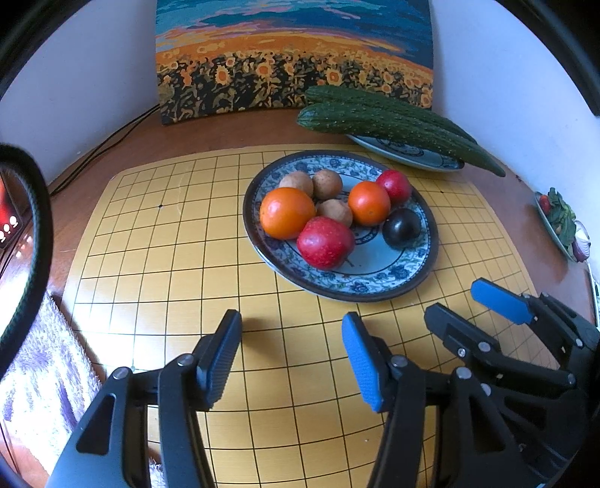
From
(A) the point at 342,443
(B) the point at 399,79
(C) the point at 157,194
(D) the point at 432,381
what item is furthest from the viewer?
(B) the point at 399,79

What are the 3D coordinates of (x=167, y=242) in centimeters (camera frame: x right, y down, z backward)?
(-9.3, -1.0, -15.7)

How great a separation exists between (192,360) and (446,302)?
6.43 inches

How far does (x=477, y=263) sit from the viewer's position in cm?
15.8

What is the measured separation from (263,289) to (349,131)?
171 mm

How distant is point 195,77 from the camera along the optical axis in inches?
9.70

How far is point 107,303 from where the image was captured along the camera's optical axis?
125 millimetres

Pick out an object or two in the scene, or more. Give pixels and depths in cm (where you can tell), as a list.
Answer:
- sunflower painting [293,56]
- dark plum [402,228]: 13.9 cm
- yellow grid board [169,263]: 14.7 cm
- blue-patterned plate [375,285]: 13.4 cm

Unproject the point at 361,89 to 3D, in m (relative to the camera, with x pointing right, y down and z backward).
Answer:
(0.119, -0.279, -0.300)

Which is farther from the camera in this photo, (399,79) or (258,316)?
(399,79)

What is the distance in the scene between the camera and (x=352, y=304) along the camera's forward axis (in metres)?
0.136

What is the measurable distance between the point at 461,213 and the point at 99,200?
1.294 feet

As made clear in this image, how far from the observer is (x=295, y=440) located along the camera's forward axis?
91 mm

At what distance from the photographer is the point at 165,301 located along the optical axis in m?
0.131

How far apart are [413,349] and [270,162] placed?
0.664 ft

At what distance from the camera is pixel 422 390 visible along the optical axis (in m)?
0.056

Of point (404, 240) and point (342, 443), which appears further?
point (404, 240)

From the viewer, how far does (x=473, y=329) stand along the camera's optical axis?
0.283 feet
